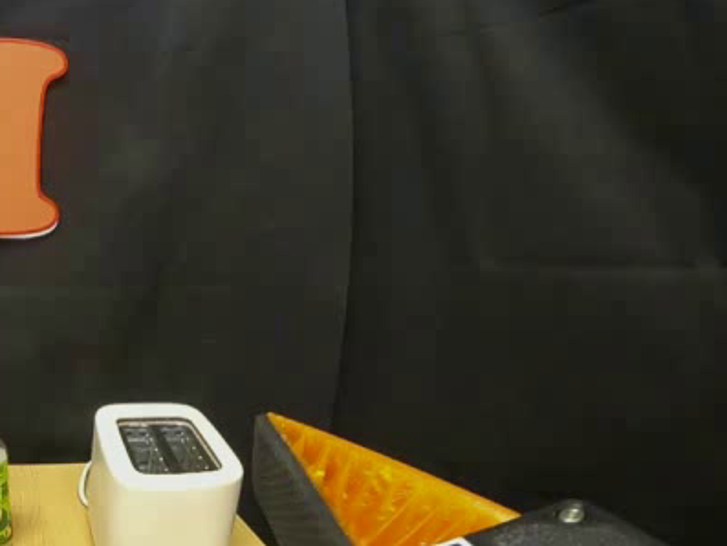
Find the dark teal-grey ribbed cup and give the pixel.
not in frame
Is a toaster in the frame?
yes
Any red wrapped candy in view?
no
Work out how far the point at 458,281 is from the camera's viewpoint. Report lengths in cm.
87.8 centimeters
